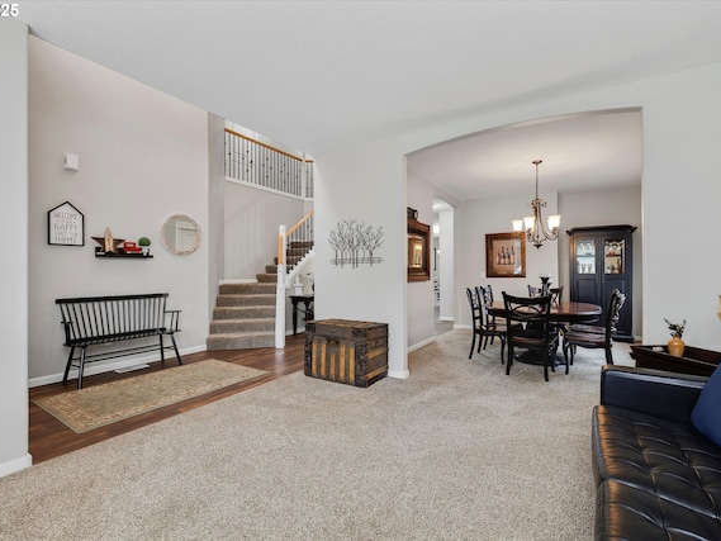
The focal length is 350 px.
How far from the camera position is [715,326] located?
7.97 feet

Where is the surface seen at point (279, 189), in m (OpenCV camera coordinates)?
(-1.92, -1.92, 8.39)

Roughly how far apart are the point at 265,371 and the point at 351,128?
9.51 ft

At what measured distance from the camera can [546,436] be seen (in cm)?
249

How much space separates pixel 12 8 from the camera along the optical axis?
2.04 meters

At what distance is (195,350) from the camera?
5153mm

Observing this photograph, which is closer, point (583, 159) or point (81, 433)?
point (81, 433)

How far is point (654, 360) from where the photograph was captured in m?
2.35

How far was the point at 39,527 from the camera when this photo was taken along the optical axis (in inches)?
64.8

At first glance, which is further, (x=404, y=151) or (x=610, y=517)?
(x=404, y=151)

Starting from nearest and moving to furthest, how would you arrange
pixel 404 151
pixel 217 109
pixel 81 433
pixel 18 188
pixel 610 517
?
pixel 610 517, pixel 18 188, pixel 81 433, pixel 217 109, pixel 404 151

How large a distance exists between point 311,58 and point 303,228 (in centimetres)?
592

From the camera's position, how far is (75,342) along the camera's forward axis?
3.64m

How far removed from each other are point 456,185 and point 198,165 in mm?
4209

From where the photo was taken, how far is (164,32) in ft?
7.29

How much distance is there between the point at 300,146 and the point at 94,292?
297cm

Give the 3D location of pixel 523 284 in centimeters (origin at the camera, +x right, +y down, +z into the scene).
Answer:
(318, 27, 680)

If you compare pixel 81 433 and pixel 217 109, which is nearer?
pixel 81 433

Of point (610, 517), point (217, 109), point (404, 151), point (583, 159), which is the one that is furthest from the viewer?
point (583, 159)

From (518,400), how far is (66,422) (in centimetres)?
376

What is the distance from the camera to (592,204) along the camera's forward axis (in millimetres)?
6500

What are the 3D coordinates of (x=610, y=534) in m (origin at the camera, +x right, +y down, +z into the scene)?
(0.74, 0.78, 1.02)

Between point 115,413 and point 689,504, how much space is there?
3.59m
